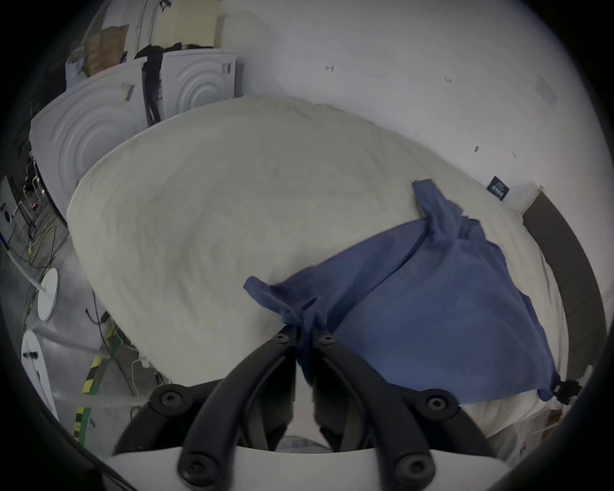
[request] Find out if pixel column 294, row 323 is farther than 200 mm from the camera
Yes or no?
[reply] No.
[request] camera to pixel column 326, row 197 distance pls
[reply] Around 261 mm.
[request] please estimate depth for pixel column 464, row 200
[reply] Around 411 mm.
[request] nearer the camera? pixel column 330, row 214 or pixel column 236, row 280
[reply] Pixel column 236, row 280.
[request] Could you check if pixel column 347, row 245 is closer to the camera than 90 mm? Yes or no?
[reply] No.
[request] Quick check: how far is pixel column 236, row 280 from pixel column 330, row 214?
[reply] Around 145 mm.
